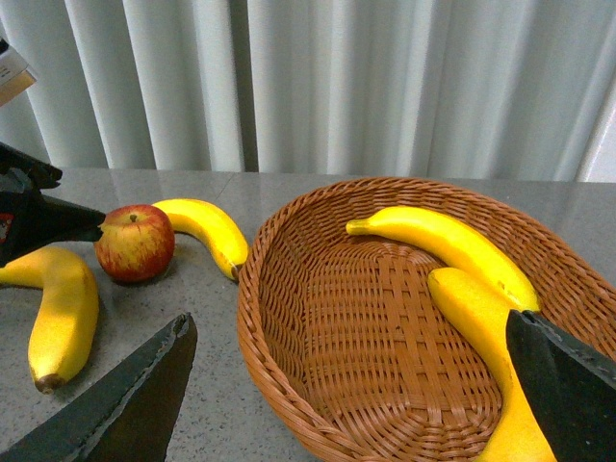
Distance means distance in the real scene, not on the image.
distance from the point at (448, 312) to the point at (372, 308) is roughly 6 centimeters
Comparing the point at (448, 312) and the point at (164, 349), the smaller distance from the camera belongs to the point at (164, 349).
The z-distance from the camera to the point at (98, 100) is 59 centimeters.
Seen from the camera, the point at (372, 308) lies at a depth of 33 centimeters.
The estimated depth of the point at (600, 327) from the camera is 26 centimeters.
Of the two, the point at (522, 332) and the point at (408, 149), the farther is the point at (408, 149).
